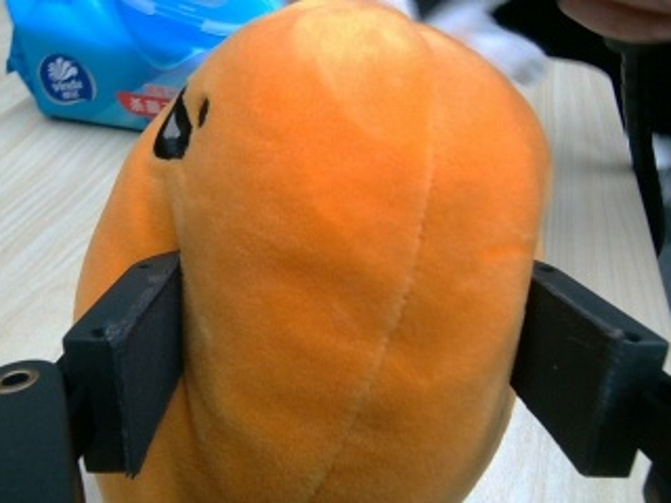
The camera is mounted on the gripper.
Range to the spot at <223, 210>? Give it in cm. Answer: About 6.9 centimetres.
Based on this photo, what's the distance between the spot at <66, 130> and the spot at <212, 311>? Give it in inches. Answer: roughly 9.9 inches
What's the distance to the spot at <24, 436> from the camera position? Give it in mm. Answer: I'd say 47 millimetres.
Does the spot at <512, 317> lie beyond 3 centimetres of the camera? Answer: yes
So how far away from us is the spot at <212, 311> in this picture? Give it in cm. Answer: 7.2 centimetres from the camera.
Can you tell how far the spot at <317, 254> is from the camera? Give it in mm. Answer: The camera is 65 millimetres from the spot at <317, 254>.
